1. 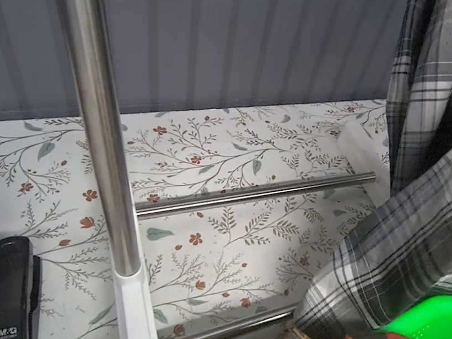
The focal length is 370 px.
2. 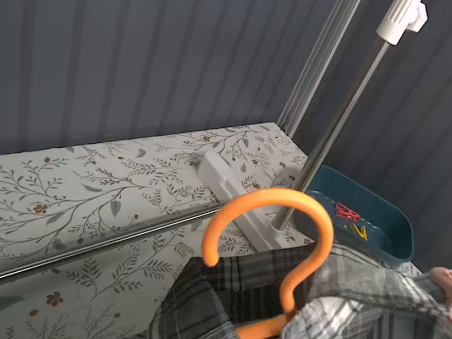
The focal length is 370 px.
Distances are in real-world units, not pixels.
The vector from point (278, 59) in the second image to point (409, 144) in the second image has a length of 33.1 cm.
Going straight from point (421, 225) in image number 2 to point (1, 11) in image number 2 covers 77.1 cm.
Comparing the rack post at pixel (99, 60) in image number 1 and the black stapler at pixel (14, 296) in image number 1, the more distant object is the black stapler.
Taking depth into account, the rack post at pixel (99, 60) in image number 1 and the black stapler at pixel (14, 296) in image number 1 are 25.1 cm apart.
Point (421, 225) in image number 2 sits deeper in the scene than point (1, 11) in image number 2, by 24.9 cm.
